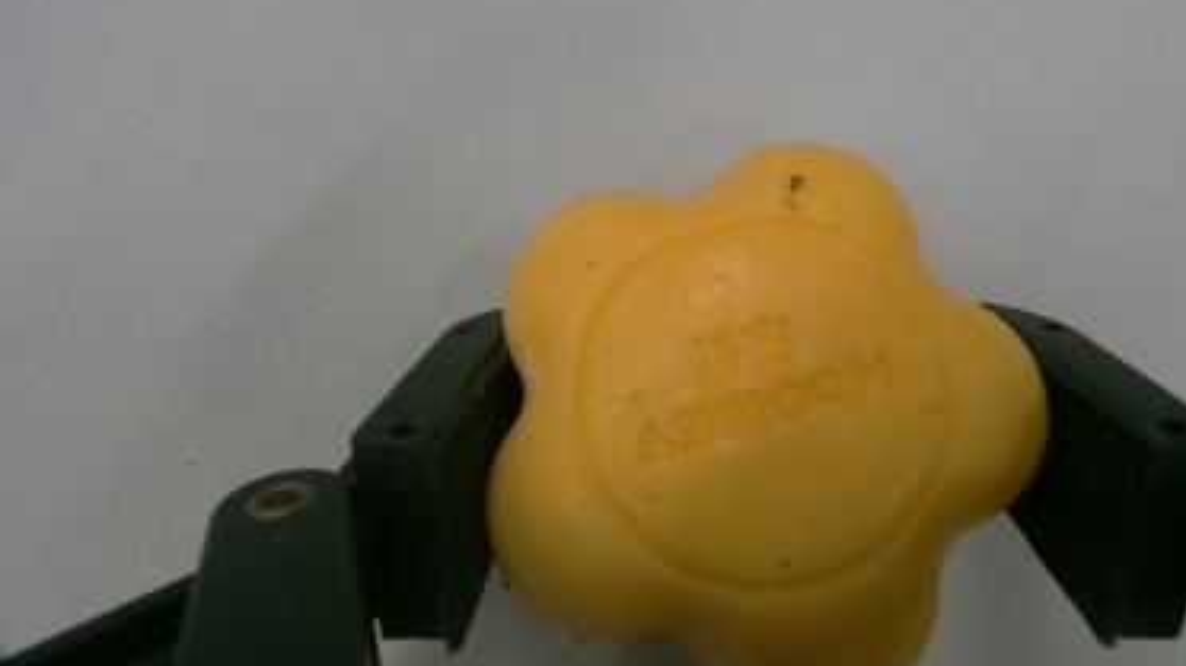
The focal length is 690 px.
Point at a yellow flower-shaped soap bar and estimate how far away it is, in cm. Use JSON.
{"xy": [782, 425], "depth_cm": 6.2}
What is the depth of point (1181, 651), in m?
0.083
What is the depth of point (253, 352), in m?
0.109
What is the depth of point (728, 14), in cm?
12.2
